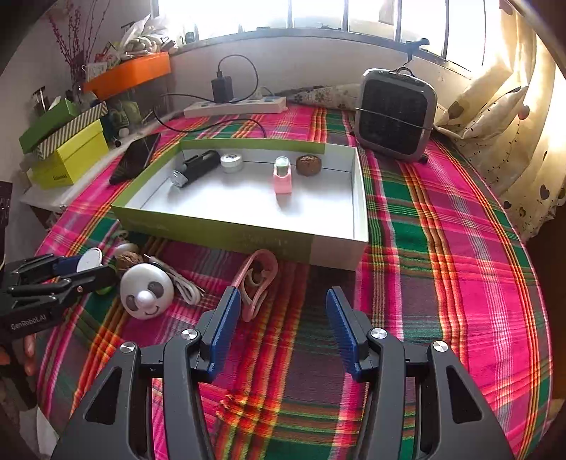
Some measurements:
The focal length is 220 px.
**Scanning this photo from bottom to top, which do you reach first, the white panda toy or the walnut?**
The white panda toy

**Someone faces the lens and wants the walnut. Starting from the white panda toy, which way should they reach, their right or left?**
Left

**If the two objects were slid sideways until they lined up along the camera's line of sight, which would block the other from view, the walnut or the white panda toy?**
The white panda toy

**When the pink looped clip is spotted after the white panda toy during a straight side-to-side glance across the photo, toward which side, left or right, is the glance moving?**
Right

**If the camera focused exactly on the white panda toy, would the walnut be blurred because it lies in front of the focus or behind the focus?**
Behind the focus

